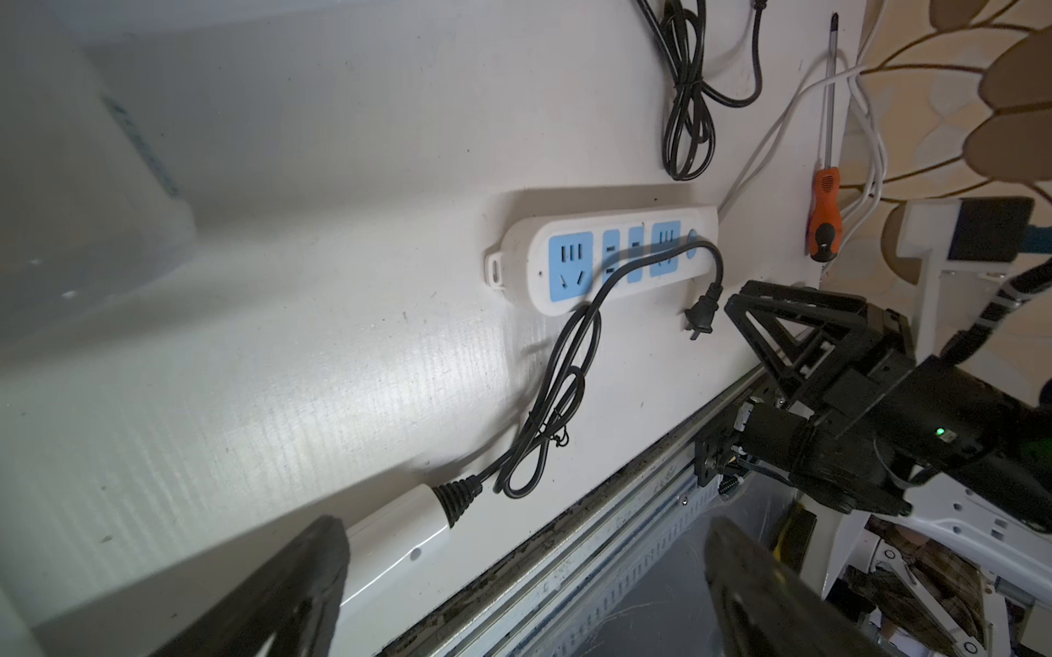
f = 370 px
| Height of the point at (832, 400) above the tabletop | 121 mm |
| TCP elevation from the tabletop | 116 mm |
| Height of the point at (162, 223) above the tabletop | 50 mm |
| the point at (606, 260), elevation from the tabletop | 27 mm |
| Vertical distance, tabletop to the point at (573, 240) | 28 mm |
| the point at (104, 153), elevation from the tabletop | 53 mm |
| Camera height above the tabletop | 178 mm |
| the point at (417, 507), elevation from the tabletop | 21 mm |
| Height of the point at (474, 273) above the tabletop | 0 mm |
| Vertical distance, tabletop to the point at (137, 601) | 0 mm |
